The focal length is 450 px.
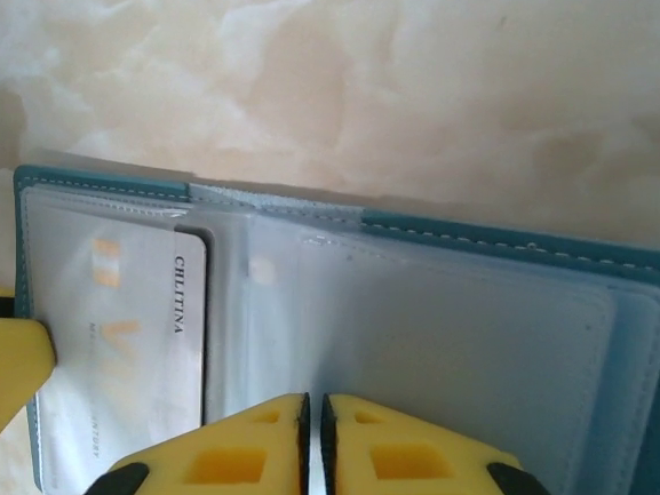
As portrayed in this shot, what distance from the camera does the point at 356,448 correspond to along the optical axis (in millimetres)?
68

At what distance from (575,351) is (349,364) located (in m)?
0.041

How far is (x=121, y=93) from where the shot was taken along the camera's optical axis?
10.7cm

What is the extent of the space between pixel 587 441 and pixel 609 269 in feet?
0.099

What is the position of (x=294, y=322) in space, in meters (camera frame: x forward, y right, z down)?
(0.095, -0.008, 0.016)

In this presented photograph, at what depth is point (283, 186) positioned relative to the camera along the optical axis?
93 mm

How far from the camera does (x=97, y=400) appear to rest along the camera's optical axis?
4.53 inches

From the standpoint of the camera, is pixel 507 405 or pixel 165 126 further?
pixel 165 126

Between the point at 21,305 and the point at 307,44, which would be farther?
the point at 21,305

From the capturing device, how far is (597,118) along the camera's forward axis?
0.226 ft

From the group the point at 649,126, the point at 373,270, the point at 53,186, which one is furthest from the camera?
the point at 53,186

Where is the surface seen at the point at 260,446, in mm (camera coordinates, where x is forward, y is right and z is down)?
(69, -11, 31)

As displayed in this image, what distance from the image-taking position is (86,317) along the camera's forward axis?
11.2 centimetres

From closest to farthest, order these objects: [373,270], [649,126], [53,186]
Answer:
[649,126], [373,270], [53,186]

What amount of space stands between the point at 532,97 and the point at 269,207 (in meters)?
0.053

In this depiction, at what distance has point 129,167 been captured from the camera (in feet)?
0.362

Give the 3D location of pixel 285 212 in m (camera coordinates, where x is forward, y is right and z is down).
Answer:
(0.094, -0.009, -0.007)

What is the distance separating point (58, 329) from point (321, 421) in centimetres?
7.7

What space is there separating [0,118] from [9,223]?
0.032 m

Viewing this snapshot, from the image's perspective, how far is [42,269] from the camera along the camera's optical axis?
0.116 meters

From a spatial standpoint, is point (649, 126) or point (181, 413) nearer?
point (649, 126)

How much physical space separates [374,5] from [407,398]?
73 mm

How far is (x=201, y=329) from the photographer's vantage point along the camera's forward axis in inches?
3.94
